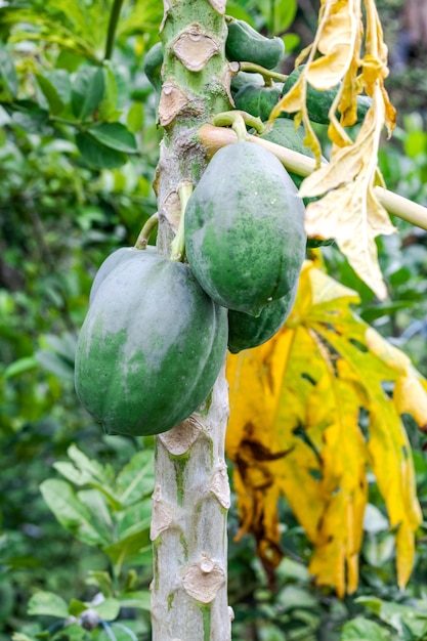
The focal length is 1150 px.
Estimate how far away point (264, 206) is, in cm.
98.9
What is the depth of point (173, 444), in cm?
111.0
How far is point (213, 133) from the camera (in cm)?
108.9
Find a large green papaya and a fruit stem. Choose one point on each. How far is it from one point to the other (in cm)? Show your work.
Large green papaya: at (147, 346), depth ≈ 103.1 cm
Fruit stem: at (180, 231), depth ≈ 108.5 cm
Offset in the image plane ≈ 11.0 cm
Depth offset = 108.5 - 103.1 = 5.4 cm
Total distance = √(offset in the image plane² + depth offset²) = √(11.0² + 5.4²) = 12.3 cm
